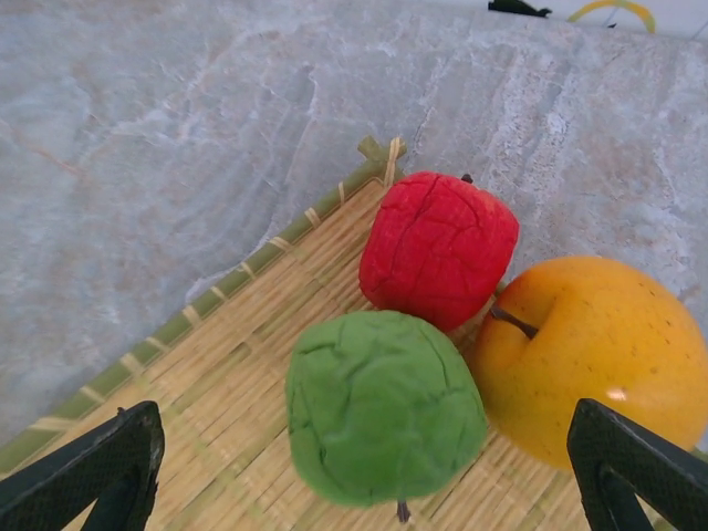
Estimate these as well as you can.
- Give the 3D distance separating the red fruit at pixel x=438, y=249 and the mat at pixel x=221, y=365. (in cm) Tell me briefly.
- 10 cm or so.
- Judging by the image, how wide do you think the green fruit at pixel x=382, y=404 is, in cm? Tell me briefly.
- roughly 6 cm
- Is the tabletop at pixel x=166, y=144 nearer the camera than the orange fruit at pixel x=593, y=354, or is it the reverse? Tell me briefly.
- The orange fruit is in front.
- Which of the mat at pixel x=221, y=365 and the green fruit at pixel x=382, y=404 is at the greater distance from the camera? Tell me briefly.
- It's the mat.
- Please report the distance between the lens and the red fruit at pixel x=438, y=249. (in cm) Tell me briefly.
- Roughly 15 cm from the viewpoint.
